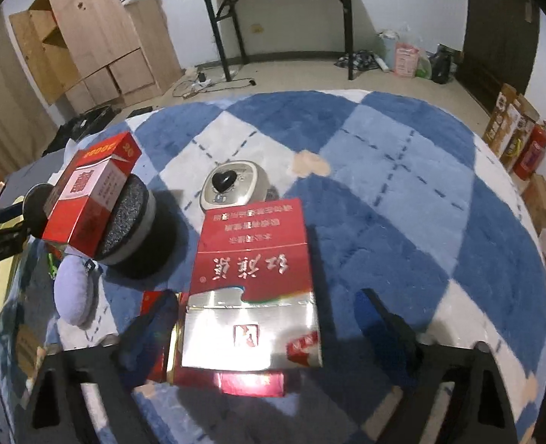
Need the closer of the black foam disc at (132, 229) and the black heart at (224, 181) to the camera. The black foam disc.
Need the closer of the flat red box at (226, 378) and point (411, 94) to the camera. The flat red box at (226, 378).
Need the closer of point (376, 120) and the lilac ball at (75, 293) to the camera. The lilac ball at (75, 293).
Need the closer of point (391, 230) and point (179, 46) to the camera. Point (391, 230).
